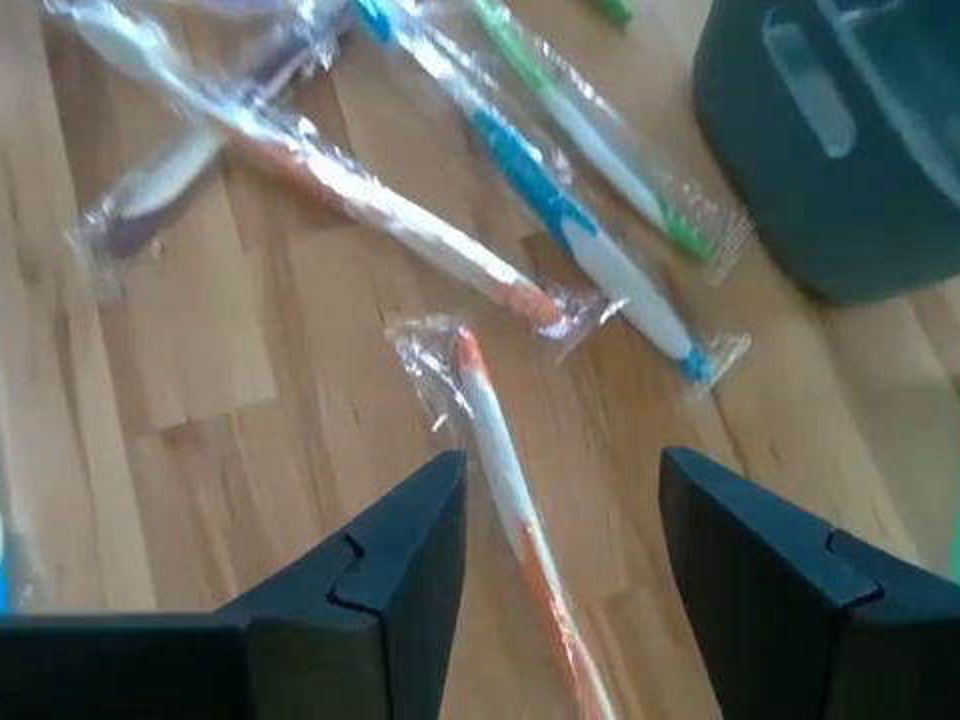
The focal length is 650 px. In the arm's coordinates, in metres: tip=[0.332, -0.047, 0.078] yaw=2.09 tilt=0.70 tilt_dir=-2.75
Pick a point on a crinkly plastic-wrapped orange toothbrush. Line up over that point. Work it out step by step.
Crinkly plastic-wrapped orange toothbrush: at (511, 493)
Spot straight below the gripper: (518, 521)
Error right in the image ≈ -0.002 m
Error up in the image ≈ 0.008 m
Image right, in the arm's axes = (cos(yaw), sin(yaw)) = (cos(2.09), sin(2.09)) = (-0.496, 0.868)
Image up, in the arm's axes = (-sin(yaw), cos(yaw)) = (-0.868, -0.496)
Move = error right × image right + error up × image up = -0.002 × (-0.496, 0.868) + 0.008 × (-0.868, -0.496) = (-0.006, -0.006) m
Goal = tip + move = (0.332, -0.047) + (-0.006, -0.006) = (0.326, -0.053) m
Distance to move = √((-0.006)² + (-0.006)²) = 0.008 m
Lined up before moving (within 0.02 m)? 0.008 < 0.02, so yes
